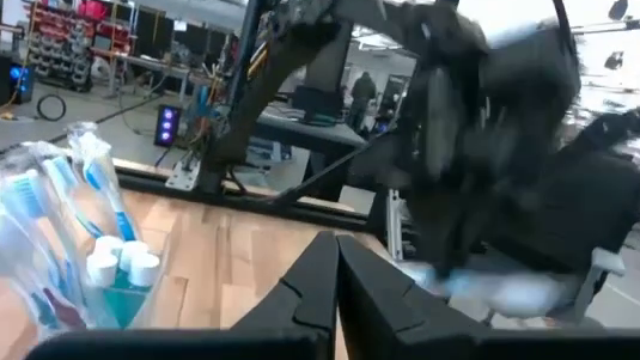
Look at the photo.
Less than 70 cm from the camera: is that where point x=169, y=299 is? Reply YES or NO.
YES.
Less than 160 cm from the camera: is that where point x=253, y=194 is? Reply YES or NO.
YES.
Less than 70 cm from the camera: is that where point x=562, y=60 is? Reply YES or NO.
YES.
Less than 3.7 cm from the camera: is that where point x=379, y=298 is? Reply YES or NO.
NO.
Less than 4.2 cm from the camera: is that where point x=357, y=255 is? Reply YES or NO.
NO.
